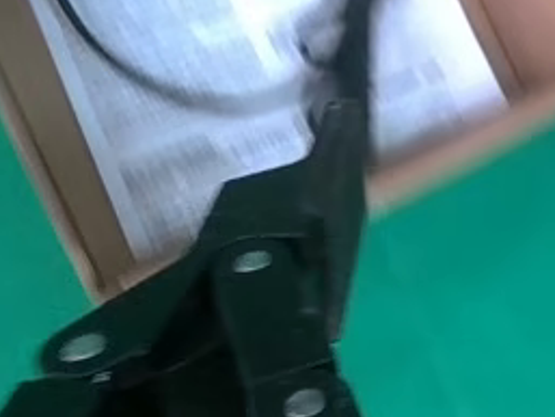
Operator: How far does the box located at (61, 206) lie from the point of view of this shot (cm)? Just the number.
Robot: 31.9
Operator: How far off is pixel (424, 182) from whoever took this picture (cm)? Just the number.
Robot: 31.9
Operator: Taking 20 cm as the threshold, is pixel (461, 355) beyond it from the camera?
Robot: Yes
